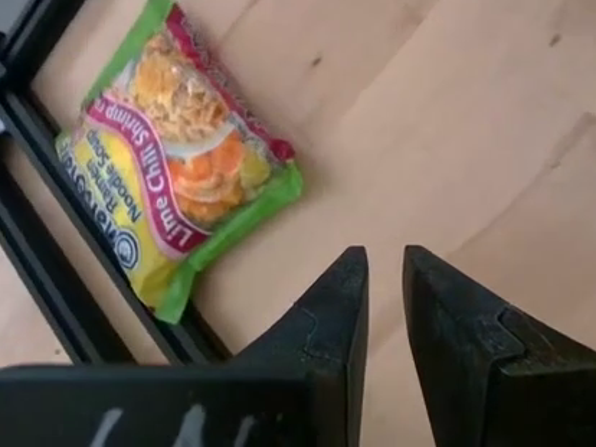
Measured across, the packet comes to 101 millimeters.
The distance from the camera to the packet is 226 millimeters.
